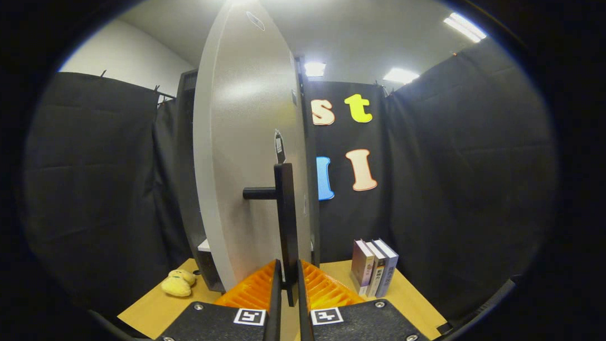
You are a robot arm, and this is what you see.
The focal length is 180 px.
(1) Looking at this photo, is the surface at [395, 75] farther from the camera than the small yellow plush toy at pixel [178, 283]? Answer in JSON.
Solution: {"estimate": true}
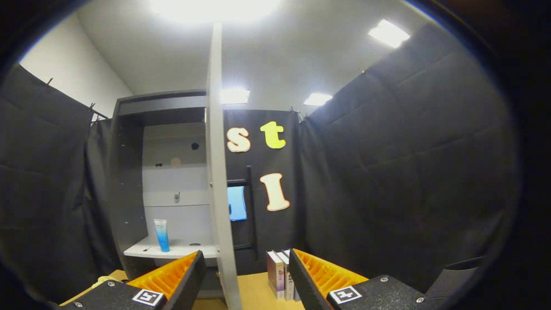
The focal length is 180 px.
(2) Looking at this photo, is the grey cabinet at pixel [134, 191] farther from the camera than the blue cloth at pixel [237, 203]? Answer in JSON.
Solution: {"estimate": false}
